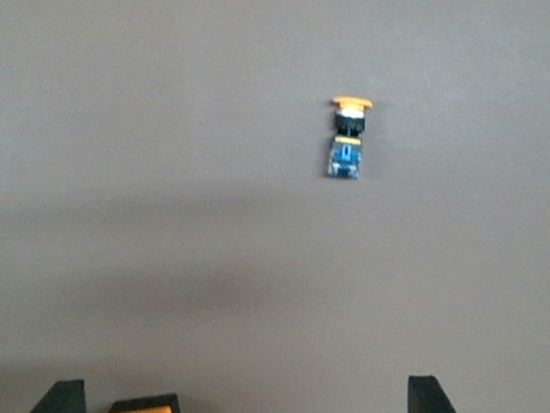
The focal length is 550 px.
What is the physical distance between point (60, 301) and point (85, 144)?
0.563ft

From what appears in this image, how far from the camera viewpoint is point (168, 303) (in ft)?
1.923

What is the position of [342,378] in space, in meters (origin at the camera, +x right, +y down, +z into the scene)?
(0.072, 0.182, 0.586)

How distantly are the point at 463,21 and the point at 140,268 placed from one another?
41.4cm

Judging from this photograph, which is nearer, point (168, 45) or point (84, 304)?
point (168, 45)

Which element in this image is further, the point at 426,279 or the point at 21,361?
the point at 21,361

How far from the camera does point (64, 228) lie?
582mm

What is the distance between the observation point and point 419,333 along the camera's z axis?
574 millimetres

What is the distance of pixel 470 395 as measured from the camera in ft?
1.902

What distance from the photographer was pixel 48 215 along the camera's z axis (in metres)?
0.581

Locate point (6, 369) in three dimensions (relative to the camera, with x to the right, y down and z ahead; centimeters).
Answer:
(-29.5, 17.9, 60.7)

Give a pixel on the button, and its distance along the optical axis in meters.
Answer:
(349, 137), 0.524 meters

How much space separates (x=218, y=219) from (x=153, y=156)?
0.308ft

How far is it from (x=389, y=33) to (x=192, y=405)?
442 millimetres

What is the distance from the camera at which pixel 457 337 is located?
1.878 feet

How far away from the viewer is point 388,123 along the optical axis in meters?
0.548

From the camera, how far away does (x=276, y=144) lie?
558mm
